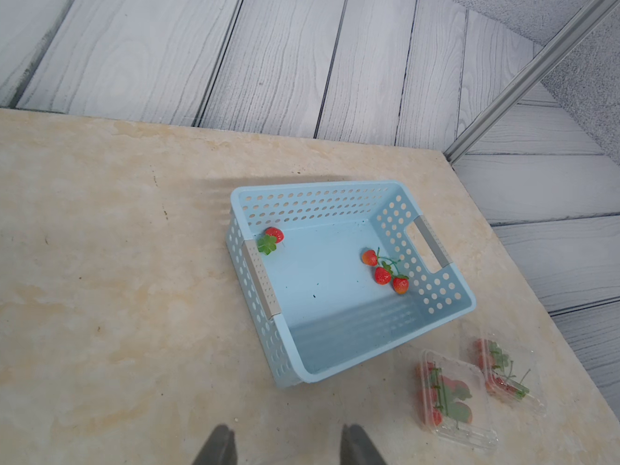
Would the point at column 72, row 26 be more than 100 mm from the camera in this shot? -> yes
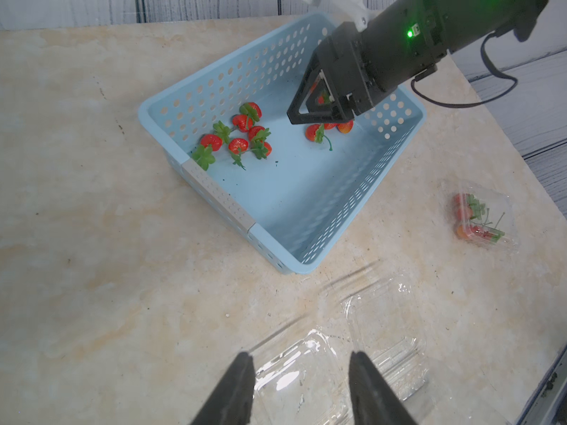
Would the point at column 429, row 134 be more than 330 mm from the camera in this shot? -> yes
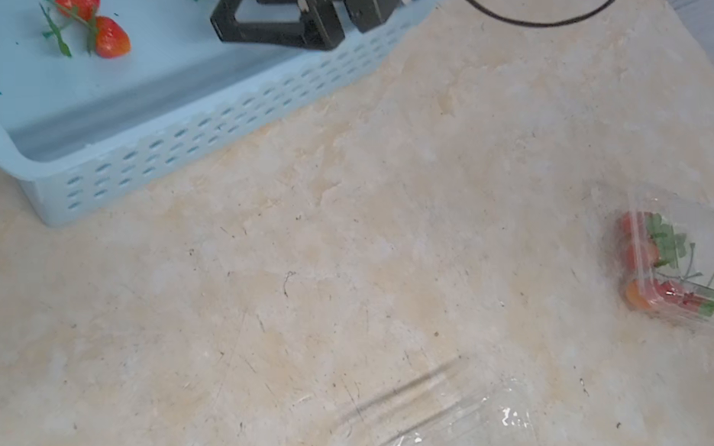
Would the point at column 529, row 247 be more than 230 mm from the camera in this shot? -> yes
